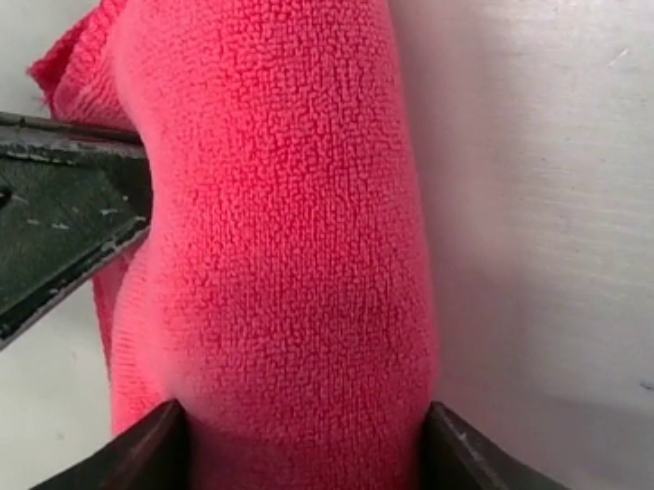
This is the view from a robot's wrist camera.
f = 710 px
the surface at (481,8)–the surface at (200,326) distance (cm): 8.0
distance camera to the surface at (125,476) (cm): 9.6
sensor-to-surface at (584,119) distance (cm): 13.4
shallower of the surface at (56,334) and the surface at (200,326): surface at (200,326)
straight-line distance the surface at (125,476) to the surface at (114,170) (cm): 6.8
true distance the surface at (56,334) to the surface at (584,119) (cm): 18.7
